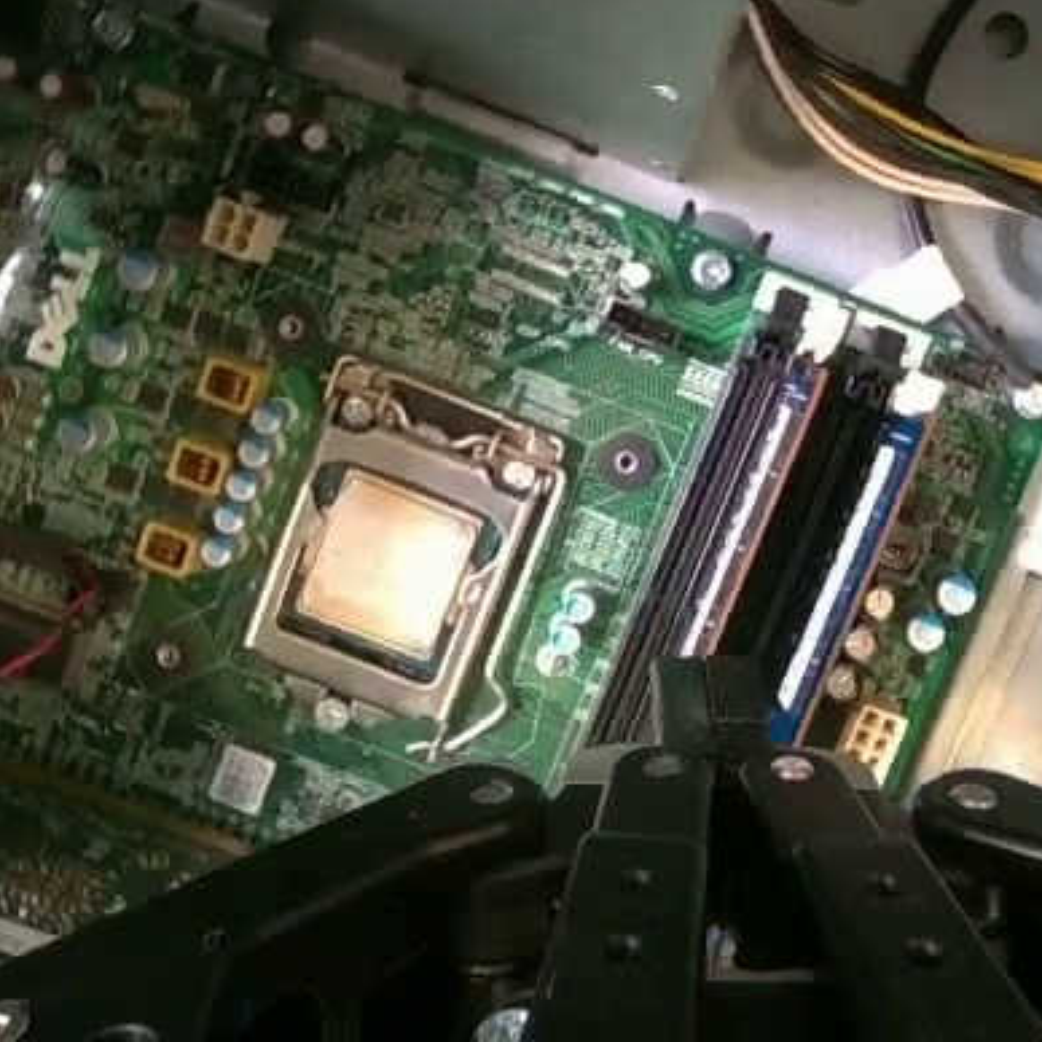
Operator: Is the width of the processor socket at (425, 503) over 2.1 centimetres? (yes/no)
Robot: Yes
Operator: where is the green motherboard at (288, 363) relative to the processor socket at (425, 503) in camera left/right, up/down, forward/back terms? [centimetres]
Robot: Left by 2.9 centimetres, then up by 2.9 centimetres, then forward by 0.2 centimetres
